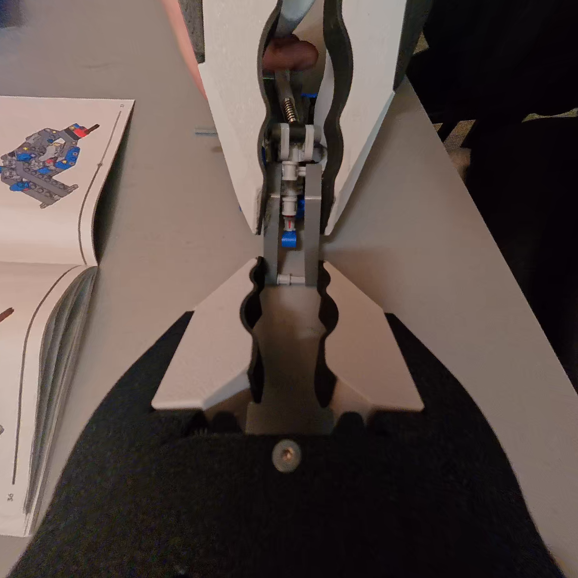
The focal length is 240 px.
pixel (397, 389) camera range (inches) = 2.7
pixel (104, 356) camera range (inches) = 5.5
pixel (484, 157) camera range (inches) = 8.9
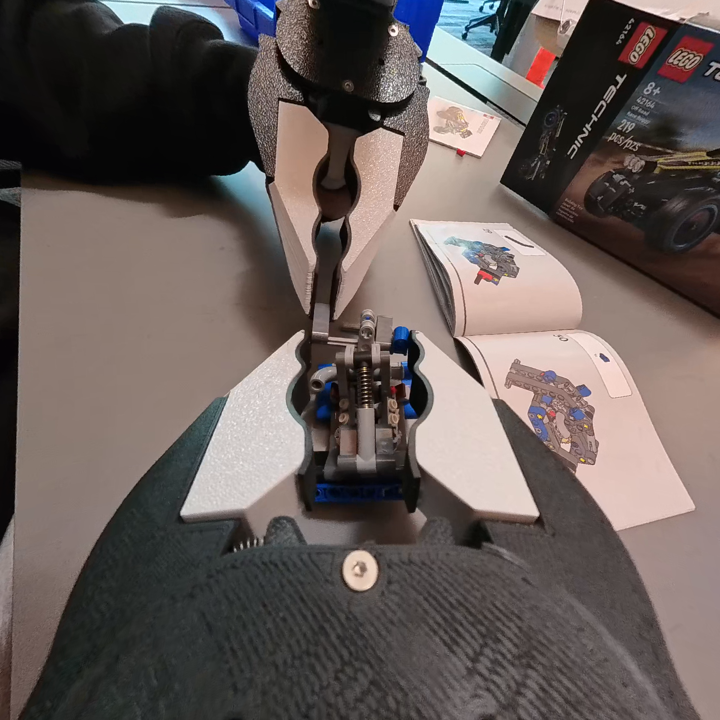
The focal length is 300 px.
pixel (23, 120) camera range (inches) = 8.8
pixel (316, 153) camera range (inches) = 5.9
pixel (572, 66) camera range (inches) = 9.9
